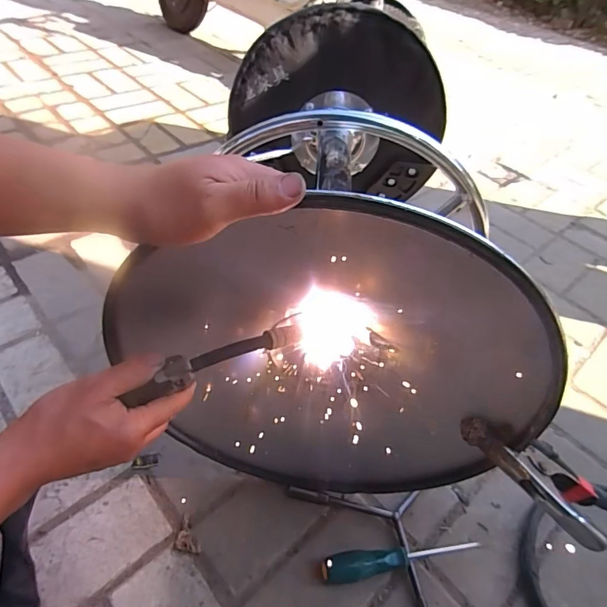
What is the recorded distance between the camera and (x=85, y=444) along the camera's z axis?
0.299m

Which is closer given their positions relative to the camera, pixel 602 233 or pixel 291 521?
pixel 291 521

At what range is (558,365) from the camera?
1.080 feet

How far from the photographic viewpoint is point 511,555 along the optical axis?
0.512 m

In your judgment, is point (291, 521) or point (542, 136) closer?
point (291, 521)

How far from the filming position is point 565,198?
3.680ft

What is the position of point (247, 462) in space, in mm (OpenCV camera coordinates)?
(-71, 200, 529)

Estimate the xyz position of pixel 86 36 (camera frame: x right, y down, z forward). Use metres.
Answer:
(-0.793, -0.973, 1.569)

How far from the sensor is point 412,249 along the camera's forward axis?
29.1cm

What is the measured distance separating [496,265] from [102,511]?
0.501 meters

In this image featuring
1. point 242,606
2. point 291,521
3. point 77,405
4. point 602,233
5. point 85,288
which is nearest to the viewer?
point 77,405

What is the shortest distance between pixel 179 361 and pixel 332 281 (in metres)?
0.142

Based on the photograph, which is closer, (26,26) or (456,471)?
(456,471)

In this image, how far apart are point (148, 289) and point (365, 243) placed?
200 mm

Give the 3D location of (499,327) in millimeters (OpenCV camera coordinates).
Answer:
(148, 19, 328)

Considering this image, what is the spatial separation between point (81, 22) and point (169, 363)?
1883 millimetres

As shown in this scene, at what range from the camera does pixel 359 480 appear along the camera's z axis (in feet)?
1.727

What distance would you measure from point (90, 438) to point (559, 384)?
357 millimetres

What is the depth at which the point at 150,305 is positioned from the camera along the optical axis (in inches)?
15.17

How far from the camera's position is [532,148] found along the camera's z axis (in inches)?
51.08

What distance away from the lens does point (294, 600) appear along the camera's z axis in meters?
0.457

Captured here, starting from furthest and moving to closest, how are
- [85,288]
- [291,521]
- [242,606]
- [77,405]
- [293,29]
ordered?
[85,288], [293,29], [291,521], [242,606], [77,405]

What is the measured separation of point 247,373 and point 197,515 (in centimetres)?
19.7
